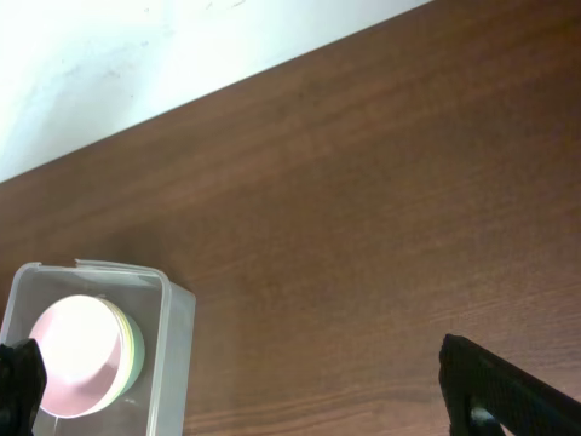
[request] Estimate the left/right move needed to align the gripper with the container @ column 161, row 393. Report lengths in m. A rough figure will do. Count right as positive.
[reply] -0.07
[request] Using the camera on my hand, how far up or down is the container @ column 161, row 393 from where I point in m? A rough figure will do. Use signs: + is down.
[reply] 0.23
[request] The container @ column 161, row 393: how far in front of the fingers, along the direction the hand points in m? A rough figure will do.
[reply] 0.19
